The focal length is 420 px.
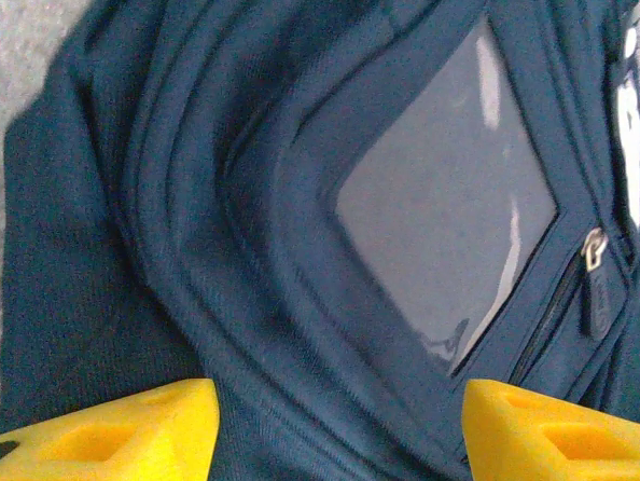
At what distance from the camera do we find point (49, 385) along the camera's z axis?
0.080m

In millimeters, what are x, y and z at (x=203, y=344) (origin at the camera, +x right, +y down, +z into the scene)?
(-26, 23, 95)

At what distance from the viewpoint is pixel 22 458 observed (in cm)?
6.1

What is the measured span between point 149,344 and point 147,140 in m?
0.043

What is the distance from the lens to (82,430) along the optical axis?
7.0 cm

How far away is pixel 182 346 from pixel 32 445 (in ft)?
0.106

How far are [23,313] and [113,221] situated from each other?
0.023 m

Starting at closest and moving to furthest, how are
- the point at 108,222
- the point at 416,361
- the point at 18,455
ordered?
the point at 18,455 → the point at 108,222 → the point at 416,361

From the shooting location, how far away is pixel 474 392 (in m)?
0.085

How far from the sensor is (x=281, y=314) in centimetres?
10.9

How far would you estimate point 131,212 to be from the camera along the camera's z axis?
86mm

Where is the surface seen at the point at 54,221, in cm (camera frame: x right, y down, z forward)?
(-5.0, -0.4, 8.0)

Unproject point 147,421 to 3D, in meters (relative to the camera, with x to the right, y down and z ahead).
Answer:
(-0.029, 0.030, 0.071)

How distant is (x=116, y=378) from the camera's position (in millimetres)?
85

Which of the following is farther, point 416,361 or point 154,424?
point 416,361

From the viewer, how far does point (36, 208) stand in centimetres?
7.9

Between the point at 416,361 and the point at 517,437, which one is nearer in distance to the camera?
the point at 517,437

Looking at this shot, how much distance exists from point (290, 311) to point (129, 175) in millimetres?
50

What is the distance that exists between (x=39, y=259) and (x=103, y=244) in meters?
0.011

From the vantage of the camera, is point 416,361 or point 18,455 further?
point 416,361

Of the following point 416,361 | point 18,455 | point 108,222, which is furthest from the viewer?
point 416,361

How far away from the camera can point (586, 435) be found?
0.068m

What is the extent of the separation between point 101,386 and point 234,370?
0.094ft
